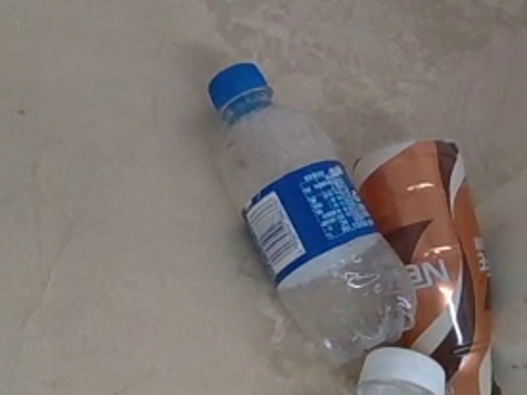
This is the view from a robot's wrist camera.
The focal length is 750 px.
Suppose the picture is rotated 270 degrees clockwise. Is the blue-capped bottle located at [345, 288] then in the bottom or top half?
top
Seen by the camera, which item is not farther right, the blue cap located at [238, 79] or the blue-capped bottle located at [345, 288]?
the blue cap
